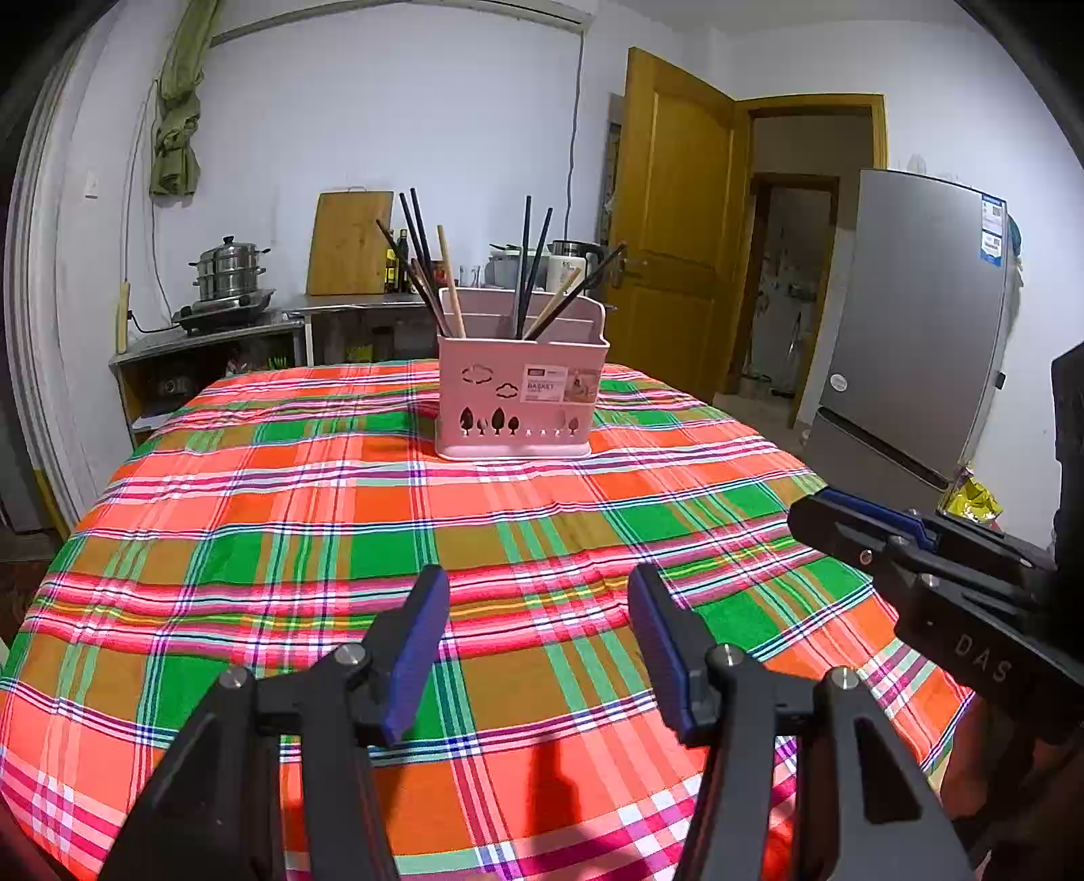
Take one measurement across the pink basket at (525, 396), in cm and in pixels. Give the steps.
Physical span ≈ 13.7 cm
Edge pixels: (440, 373), (599, 378)
Span in the image = √((599 − 440)² + (378 − 373)²) = 159 px
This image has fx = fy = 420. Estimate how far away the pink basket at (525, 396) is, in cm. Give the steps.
Distance from the camera = focal length × physical span ÷ span in the image = 420 × 13.7 ÷ 159 = 36.2 cm
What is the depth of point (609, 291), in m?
1.569
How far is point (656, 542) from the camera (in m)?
0.284
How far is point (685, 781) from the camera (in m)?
0.133
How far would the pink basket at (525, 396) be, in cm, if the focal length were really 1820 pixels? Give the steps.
Distance from the camera = focal length × physical span ÷ span in the image = 1820 × 13.7 ÷ 159 = 156.8 cm
